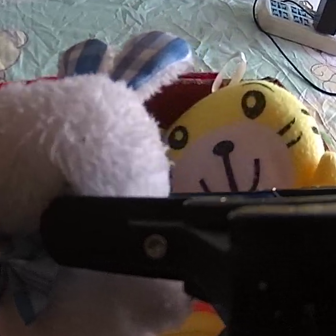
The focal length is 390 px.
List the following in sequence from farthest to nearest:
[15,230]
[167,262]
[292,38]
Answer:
1. [292,38]
2. [15,230]
3. [167,262]

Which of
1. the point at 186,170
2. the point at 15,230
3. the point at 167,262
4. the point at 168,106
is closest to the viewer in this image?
the point at 167,262

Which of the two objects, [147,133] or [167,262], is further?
[147,133]

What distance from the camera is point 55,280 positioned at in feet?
0.34

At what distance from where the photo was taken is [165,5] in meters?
0.63

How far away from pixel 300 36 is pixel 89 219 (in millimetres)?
638

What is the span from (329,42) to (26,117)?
0.65 metres

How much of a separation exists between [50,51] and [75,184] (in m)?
0.44

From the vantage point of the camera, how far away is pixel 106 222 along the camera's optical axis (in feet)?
0.28

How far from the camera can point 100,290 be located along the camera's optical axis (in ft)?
0.35

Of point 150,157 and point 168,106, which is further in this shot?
point 168,106

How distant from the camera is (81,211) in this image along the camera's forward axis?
87mm

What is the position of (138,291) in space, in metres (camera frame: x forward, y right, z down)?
(0.107, -0.008, 0.035)

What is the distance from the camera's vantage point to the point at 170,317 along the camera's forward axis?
0.11 m

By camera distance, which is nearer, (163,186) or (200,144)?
(163,186)

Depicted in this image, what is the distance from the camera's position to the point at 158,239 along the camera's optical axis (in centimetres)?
8.0

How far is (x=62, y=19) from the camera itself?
0.54 m

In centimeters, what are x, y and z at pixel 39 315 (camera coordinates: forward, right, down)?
(10.6, -3.7, 4.5)

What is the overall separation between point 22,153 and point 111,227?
0.105ft

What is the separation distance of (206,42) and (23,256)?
52.1 cm

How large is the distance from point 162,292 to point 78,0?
0.59m

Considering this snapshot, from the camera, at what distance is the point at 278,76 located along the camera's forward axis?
0.55m

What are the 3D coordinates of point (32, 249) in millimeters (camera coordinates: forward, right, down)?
(102, -37, 23)
